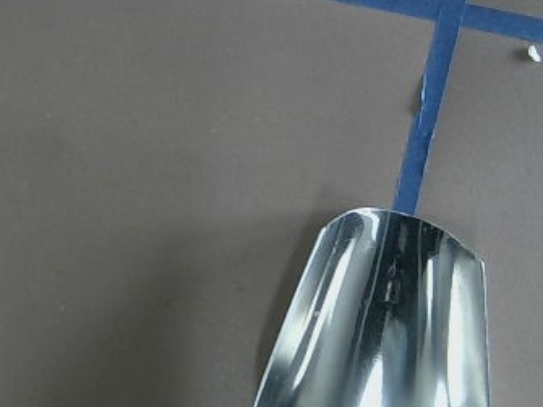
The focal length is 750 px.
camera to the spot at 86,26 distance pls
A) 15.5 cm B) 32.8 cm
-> B
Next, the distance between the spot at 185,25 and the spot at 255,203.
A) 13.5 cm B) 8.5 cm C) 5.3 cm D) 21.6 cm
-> B
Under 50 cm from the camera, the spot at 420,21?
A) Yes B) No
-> A
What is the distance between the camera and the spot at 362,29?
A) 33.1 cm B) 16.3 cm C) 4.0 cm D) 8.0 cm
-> A
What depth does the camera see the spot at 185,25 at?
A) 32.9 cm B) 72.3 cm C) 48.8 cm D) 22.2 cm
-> A
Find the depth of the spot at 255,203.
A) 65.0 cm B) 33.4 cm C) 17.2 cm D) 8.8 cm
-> B
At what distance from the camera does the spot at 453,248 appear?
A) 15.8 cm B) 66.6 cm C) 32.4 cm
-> C
